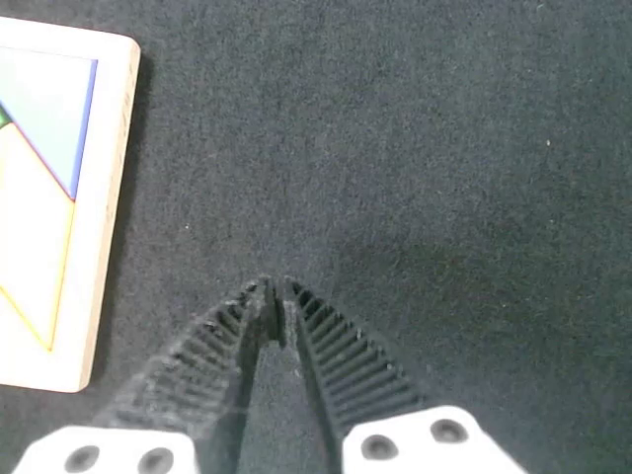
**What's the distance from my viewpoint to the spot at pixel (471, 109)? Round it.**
16 centimetres

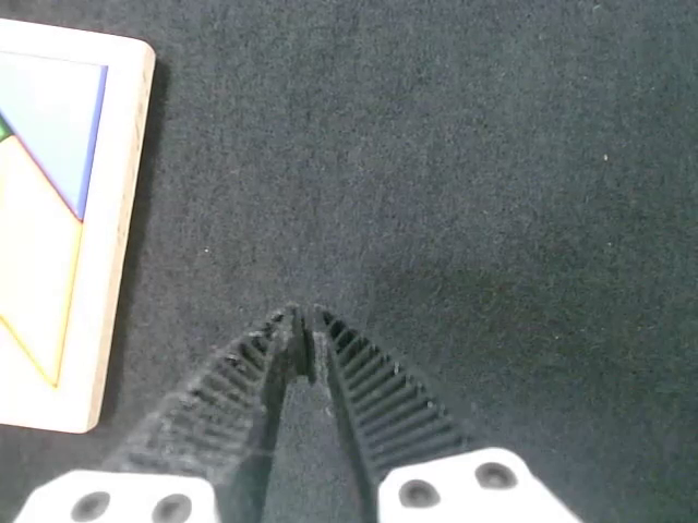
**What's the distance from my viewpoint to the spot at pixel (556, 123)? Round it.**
16 centimetres

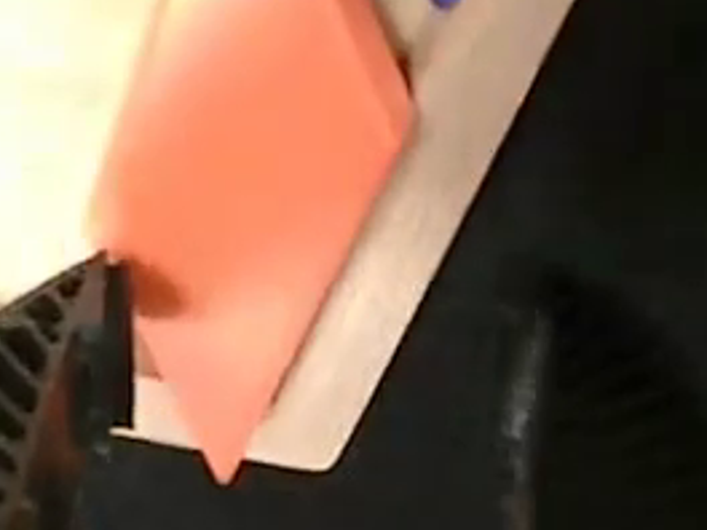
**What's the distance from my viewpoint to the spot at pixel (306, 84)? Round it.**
11 centimetres

